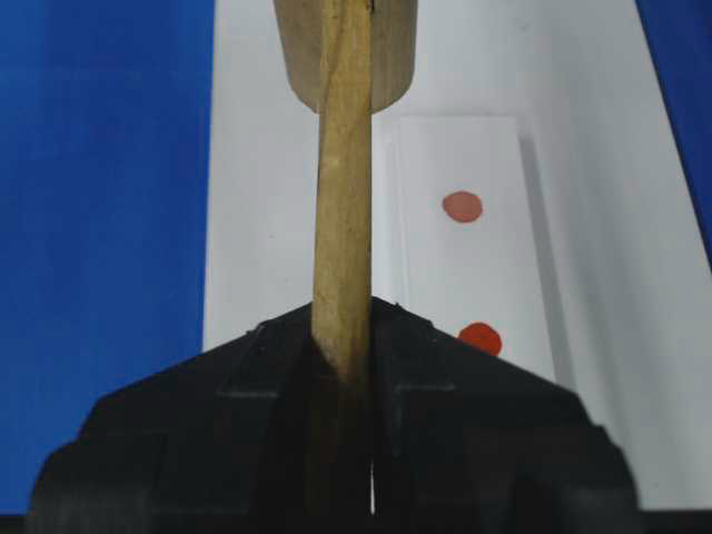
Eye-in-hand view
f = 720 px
Is the surface at <33, 51> in front of the surface at <470, 304>, as seen from the camera? Yes or no?

no

Check which of the surface at <327, 397> and the surface at <638, 110> is farther from the camera.

the surface at <638, 110>

Which sits closer to the camera, the surface at <632, 230> or the surface at <356, 217>, in this frame?

the surface at <356, 217>

How far does the surface at <638, 110> sit from the surface at <356, 217>? A rough figure will do. Spell it out.

two hundred eighty millimetres

How far does the surface at <470, 304> sit from the surface at <327, 397>? A rough figure will do. Spell it out.

one hundred eighty millimetres

Find the distance between the surface at <98, 494> and the camera. A rough figure will do. Spell it out.

sixty-nine millimetres

Report the point-to-point distance between the surface at <33, 51> and the surface at <632, 230>. A rough figure will do. Spell it out.

three hundred fifteen millimetres

